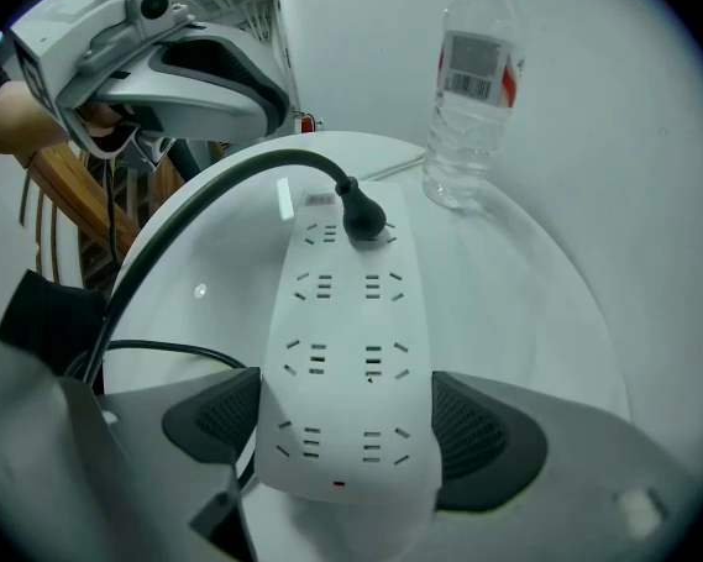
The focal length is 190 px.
Operator: What's the depth to the long white plastic power strip located at (339, 339)?
Robot: 0.098 metres.
Operator: Report the depth value at the spot at pixel (237, 425).
Robot: 0.061 metres.
Operator: Need to know the nearer one: the spot at pixel (444, 150) or the spot at pixel (286, 372).
Robot: The spot at pixel (286, 372).
Operator: What's the range from the camera to the spot at pixel (477, 342)?
Robot: 0.117 metres.
Operator: If I'm looking through this camera, how far away is the spot at pixel (258, 326)?
Robot: 0.132 metres.
Operator: From where this photo was taken, how far away is the spot at pixel (430, 290)?
Robot: 0.138 metres.
Operator: How far apart, point to point, are the long white plastic power strip located at (339, 339) and the spot at pixel (319, 288)?
Robot: 0.033 metres.
